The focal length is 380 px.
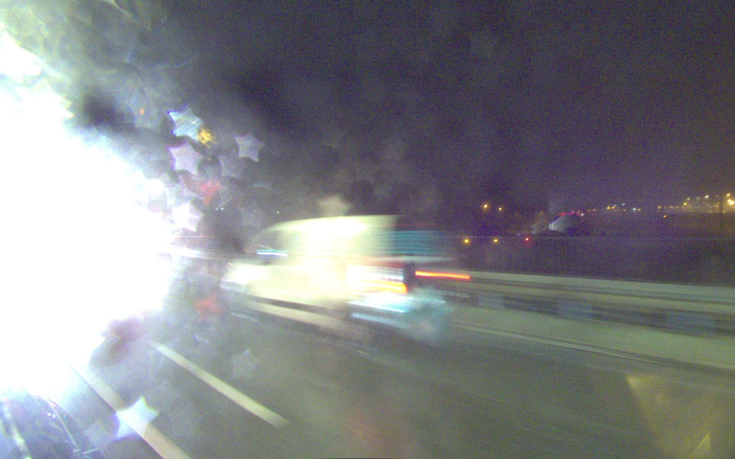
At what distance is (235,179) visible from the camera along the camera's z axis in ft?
233

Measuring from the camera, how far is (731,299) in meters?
4.33

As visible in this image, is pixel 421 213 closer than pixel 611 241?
Yes

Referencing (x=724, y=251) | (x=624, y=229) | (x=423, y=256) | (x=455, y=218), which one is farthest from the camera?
(x=624, y=229)

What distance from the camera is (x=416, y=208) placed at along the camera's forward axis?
176 inches

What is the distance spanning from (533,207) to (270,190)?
46.8m

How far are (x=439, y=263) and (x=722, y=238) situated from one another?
19.4 feet

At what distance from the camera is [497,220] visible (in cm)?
2790

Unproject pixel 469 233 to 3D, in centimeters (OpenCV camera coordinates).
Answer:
(131, 6, 462)

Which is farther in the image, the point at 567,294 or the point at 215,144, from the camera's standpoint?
the point at 567,294

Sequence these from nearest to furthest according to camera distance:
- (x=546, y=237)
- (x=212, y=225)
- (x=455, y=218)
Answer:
1. (x=455, y=218)
2. (x=546, y=237)
3. (x=212, y=225)

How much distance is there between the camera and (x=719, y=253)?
665 centimetres

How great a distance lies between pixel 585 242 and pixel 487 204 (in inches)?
813

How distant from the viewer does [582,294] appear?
533 cm

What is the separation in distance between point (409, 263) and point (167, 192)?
216 ft

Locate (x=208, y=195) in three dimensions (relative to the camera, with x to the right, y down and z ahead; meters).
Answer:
(-24.36, -5.10, 60.75)

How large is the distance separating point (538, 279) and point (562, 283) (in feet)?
1.06

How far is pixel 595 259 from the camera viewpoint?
7838 mm

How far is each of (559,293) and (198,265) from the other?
15.8 meters

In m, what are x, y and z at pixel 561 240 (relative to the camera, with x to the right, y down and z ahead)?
(4.36, 0.26, 8.33)

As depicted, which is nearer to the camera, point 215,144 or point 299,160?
point 215,144

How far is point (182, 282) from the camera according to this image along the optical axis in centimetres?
1190

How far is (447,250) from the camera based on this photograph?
4223 mm
